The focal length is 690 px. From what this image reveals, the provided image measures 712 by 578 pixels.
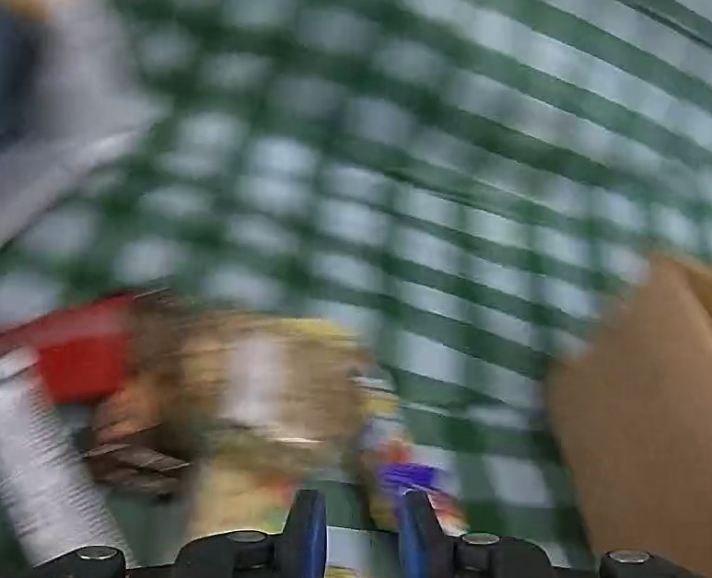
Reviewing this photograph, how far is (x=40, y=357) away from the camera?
291mm

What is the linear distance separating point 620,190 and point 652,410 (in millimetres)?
326

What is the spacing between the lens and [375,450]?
0.330m

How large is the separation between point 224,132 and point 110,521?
13.40 inches

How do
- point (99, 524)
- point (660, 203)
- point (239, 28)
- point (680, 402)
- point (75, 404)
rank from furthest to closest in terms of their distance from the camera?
1. point (660, 203)
2. point (239, 28)
3. point (680, 402)
4. point (75, 404)
5. point (99, 524)

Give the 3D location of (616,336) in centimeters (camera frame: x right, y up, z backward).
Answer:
(15.5, -2.7, -38.6)

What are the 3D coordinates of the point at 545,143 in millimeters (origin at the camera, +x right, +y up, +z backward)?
(163, 128, -568)

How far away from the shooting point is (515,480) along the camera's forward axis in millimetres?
378

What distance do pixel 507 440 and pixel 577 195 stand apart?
0.961ft

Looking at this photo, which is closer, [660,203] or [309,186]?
[309,186]

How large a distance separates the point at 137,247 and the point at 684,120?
1.684ft

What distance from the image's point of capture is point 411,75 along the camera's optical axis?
51.9 centimetres

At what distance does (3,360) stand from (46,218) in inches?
4.83

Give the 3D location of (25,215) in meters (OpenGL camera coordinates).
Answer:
(-0.176, 0.042, -0.335)

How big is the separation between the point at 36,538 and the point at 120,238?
20.4cm

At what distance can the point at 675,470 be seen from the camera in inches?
12.23

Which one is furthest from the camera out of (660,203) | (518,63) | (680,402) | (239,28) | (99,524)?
(660,203)

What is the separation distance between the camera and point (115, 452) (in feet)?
0.901

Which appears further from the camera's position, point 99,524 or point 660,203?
point 660,203

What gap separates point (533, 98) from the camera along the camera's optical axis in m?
0.546

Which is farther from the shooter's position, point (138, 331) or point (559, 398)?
point (559, 398)

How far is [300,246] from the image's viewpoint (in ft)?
1.516

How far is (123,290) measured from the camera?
13.12 inches
